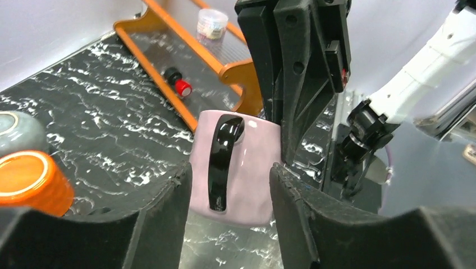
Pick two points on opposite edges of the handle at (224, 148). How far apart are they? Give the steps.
Physical size ~ 7.0 cm
Opposite edges: (211, 209), (232, 114)
Size in pixels = sqrt((232 - 211)**2 + (209 - 114)**2) = 97 px
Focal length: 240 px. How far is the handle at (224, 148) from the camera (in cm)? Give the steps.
Distance = focal length * physical size / size in pixels = 240 * 7.0 / 97 = 17.3 cm
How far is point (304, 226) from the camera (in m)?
0.078
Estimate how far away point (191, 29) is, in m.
0.584
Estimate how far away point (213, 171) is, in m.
0.159
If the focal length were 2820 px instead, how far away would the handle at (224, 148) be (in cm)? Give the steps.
Distance = focal length * physical size / size in pixels = 2820 * 7.0 / 97 = 203.5 cm
